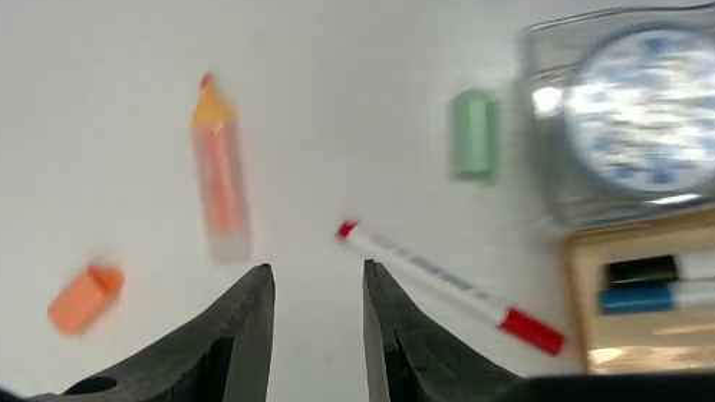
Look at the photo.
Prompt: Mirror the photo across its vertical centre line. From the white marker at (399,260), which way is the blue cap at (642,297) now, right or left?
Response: left

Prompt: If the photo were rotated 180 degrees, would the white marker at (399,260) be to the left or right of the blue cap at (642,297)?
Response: right

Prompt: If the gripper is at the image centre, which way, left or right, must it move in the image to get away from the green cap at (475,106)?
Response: left

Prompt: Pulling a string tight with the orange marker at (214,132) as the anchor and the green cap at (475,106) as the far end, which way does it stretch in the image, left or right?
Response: right

